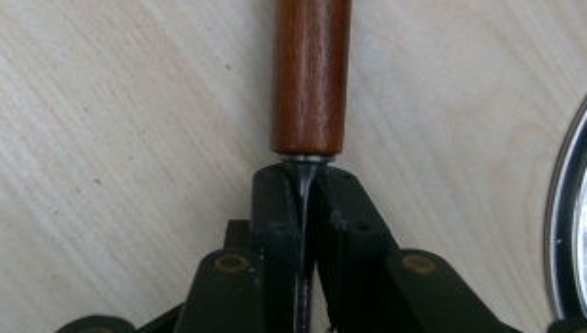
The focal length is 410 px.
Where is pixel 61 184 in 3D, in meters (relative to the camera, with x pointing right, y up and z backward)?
(-0.057, -0.004, -0.097)

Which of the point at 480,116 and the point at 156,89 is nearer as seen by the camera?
the point at 156,89

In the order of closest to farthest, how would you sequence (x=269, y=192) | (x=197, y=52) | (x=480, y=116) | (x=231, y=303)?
1. (x=231, y=303)
2. (x=269, y=192)
3. (x=197, y=52)
4. (x=480, y=116)

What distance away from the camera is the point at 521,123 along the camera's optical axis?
0.129m

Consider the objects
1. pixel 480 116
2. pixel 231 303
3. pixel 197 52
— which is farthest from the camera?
pixel 480 116

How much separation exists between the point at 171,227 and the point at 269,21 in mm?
59

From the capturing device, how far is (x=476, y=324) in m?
0.059

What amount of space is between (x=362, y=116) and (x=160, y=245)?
65 mm

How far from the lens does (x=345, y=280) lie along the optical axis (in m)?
0.075

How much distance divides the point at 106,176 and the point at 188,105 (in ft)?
0.090

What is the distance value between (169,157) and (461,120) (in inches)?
3.29

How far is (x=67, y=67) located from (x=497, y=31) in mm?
118

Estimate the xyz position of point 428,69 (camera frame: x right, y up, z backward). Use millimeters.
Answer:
(38, 27, -119)

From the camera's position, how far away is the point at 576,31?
0.428 feet

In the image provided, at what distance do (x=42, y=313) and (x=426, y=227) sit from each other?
10.8cm

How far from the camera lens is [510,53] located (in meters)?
0.125

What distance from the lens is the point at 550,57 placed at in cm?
12.9

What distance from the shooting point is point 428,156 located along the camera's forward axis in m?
0.122

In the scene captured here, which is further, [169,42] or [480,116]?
[480,116]

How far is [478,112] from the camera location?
0.125 metres

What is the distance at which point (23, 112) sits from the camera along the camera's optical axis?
94mm

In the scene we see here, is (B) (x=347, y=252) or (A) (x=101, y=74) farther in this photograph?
(A) (x=101, y=74)

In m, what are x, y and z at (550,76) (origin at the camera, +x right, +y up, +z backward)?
(0.077, 0.027, -0.130)
